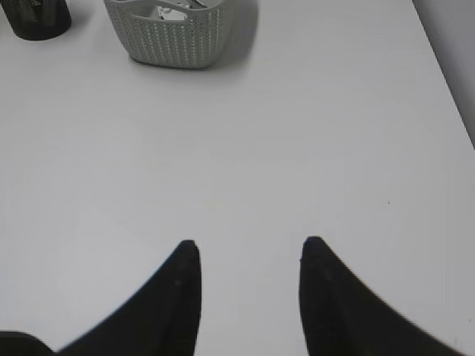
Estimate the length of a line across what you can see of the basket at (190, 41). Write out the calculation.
Actual size ≈ 13.3 cm
Opposite edges: (117, 34), (227, 34)
Size in the image = 227 - 117 = 110 px
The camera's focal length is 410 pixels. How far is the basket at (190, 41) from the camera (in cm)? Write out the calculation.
Depth = focal length * actual size / size in the image = 410 * 13.3 / 110 = 49.6 cm
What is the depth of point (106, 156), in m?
0.432
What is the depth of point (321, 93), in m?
0.509
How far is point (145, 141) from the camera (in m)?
0.447
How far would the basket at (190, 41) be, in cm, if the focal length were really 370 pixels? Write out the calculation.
Depth = focal length * actual size / size in the image = 370 * 13.3 / 110 = 44.7 cm
